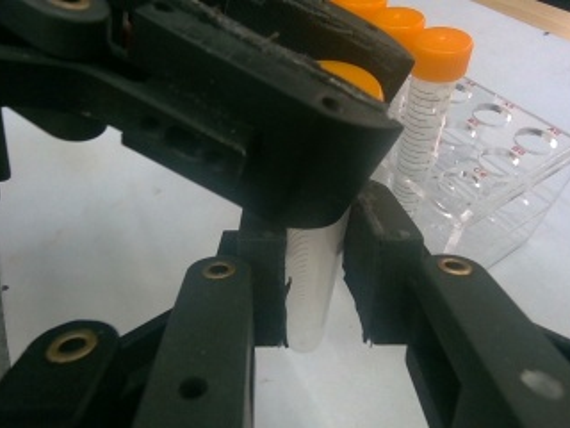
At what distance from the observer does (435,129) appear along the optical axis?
15.2cm

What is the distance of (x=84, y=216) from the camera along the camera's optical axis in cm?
25.2

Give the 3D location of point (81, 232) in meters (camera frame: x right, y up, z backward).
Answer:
(-0.129, -0.012, -0.244)

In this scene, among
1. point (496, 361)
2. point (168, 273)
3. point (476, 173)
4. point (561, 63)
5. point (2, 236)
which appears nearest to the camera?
point (496, 361)

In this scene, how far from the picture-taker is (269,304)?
0.08 metres

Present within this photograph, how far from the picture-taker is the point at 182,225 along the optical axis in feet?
0.80

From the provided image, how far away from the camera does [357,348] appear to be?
0.19 metres

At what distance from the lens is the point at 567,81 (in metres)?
0.32

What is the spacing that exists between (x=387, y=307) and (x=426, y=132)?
0.313ft

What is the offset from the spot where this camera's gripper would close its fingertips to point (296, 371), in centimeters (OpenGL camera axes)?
(-0.4, -6.8, -7.0)

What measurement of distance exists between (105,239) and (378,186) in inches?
7.77

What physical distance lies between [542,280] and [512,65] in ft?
0.72

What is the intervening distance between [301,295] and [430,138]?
93 mm

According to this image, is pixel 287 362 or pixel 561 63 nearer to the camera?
pixel 287 362

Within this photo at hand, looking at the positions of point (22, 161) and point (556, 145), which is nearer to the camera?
point (556, 145)

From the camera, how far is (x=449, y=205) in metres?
0.15

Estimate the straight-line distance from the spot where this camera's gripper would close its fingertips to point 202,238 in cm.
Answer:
13.8

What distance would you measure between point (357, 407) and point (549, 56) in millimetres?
348

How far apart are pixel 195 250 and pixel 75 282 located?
0.07 metres

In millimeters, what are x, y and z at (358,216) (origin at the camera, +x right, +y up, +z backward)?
(16, -1, -86)

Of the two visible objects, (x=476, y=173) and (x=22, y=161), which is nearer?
(x=476, y=173)

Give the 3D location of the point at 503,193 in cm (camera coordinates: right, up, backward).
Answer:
(8.6, 0.8, -15.2)

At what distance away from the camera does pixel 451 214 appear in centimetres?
14.8

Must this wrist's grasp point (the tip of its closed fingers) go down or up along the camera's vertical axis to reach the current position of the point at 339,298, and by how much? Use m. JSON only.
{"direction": "down", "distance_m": 0.038}

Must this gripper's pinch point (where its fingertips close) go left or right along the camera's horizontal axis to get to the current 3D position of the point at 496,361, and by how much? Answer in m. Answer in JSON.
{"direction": "right", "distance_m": 0.018}

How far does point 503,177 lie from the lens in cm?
15.7

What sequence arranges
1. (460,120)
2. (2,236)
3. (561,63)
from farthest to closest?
1. (561,63)
2. (2,236)
3. (460,120)
